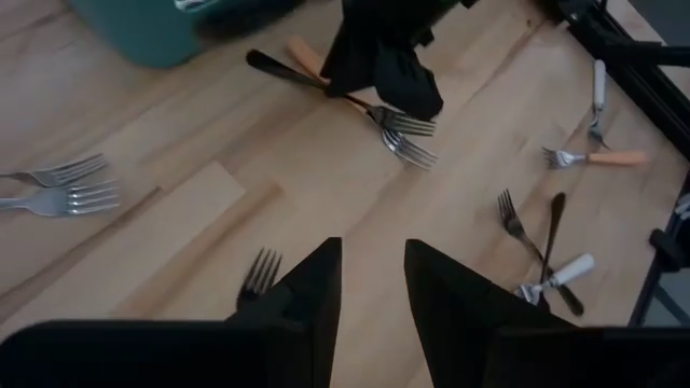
the depth move for the silver fork at pixel <72, 199> to reach the dark fork at pixel <513, 227>, relative to the camera, is farther
To line up with the dark fork at pixel <513, 227>, the gripper should sidestep right.
Horizontally in the image, the dark fork at pixel <513, 227> is, relative to the silver fork at pixel <72, 199>, to the right.
